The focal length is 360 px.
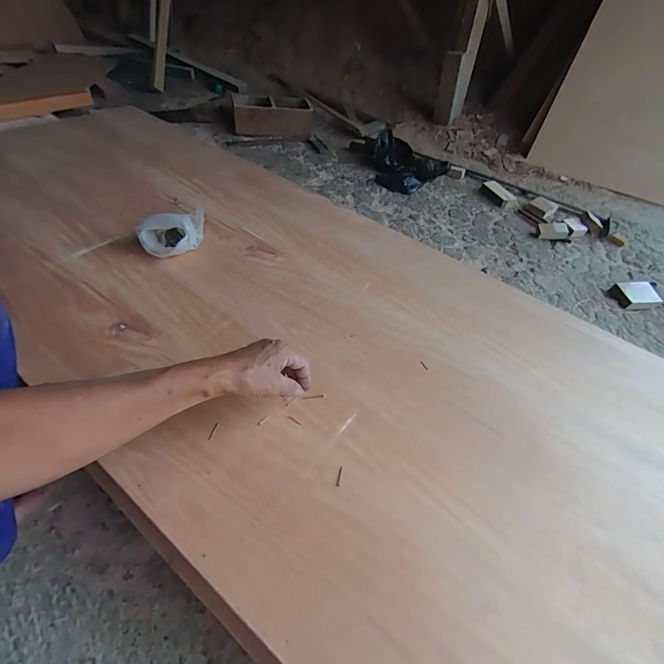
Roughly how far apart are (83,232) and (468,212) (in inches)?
42.73

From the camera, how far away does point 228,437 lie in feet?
1.619

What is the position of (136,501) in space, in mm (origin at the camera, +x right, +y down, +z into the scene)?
(-232, 202, 431)

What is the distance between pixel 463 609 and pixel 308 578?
0.169 m

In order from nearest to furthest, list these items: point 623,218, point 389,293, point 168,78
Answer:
point 389,293
point 623,218
point 168,78

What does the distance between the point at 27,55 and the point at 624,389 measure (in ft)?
7.558

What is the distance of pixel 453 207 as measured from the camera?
3.993 ft

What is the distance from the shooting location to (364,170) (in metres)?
1.313

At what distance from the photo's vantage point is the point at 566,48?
144.1cm

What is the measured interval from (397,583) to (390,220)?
0.954 m

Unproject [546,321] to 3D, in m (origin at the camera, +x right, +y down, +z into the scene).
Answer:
(0.414, -0.021, 0.702)

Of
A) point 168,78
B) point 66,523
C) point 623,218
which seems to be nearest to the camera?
point 66,523

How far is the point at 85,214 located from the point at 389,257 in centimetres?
67.5

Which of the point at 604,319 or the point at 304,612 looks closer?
the point at 304,612

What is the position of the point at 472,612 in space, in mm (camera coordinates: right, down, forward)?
(150, 300, 387)

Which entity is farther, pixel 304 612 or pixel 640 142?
pixel 640 142

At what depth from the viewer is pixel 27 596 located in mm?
435

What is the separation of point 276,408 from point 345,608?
0.819 feet

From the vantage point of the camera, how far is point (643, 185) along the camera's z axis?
1.353m

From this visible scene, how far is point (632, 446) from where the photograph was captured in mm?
542

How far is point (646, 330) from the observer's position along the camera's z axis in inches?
34.75

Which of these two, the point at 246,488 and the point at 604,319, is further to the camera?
the point at 604,319

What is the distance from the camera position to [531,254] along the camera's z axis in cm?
106.6
